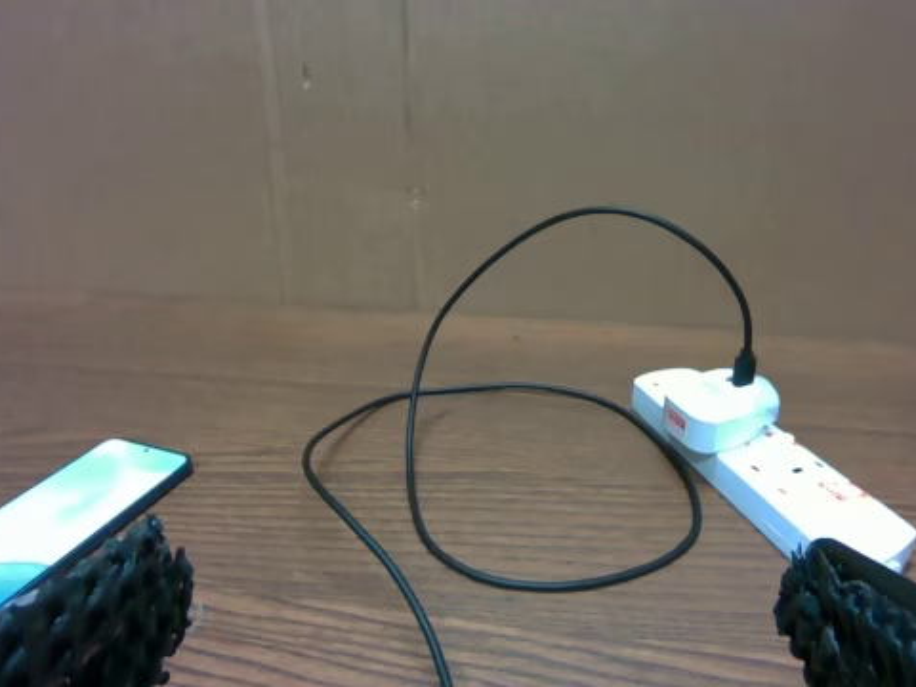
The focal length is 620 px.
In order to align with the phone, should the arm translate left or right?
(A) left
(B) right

(A)

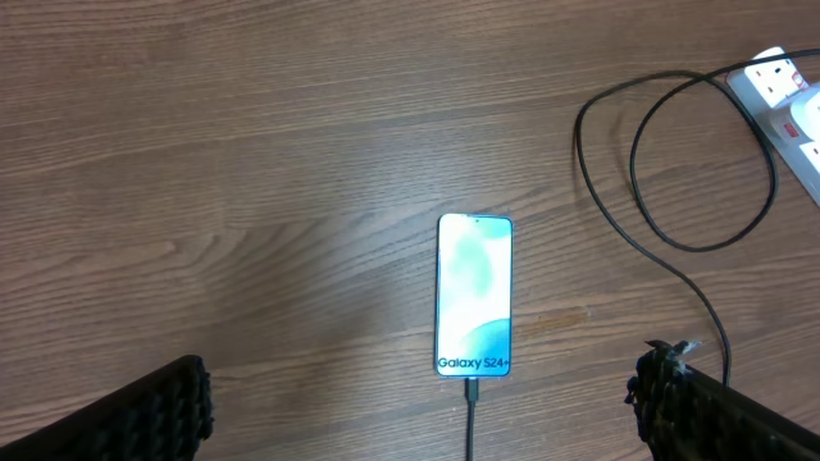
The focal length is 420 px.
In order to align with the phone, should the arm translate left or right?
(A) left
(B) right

(B)

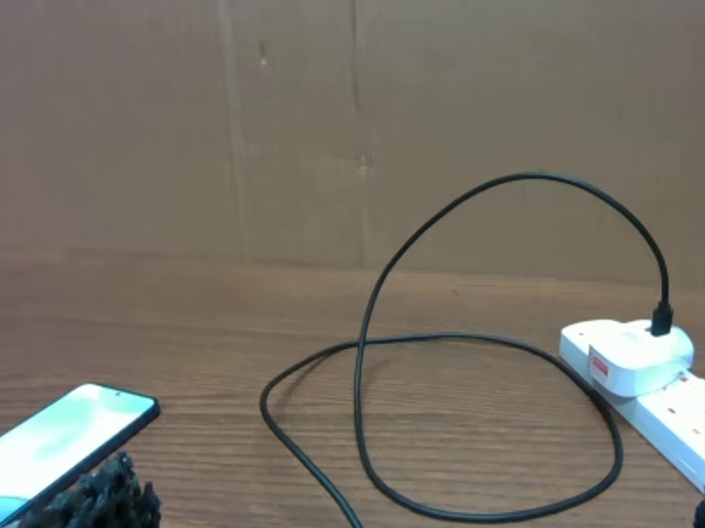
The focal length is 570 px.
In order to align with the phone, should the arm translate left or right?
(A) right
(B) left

(B)

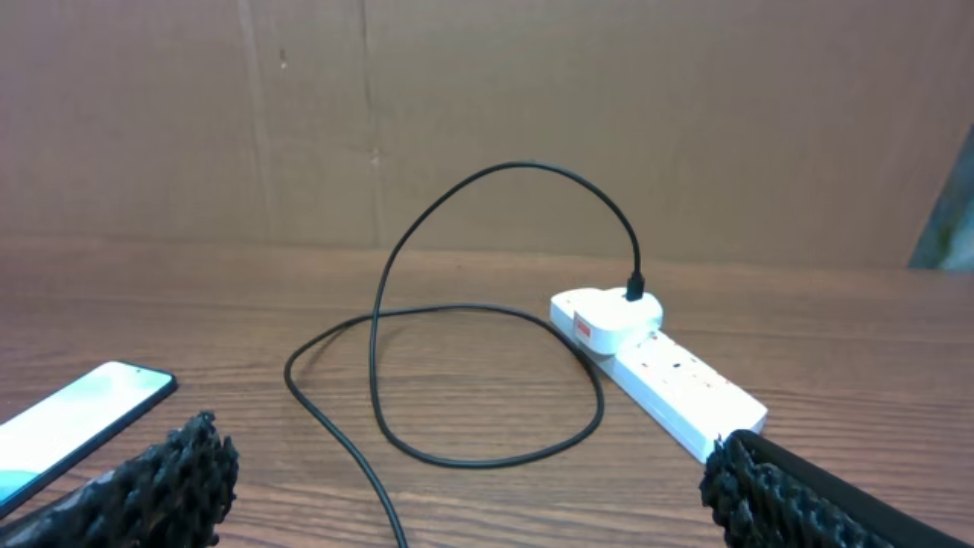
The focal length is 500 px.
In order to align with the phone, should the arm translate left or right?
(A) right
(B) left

(B)

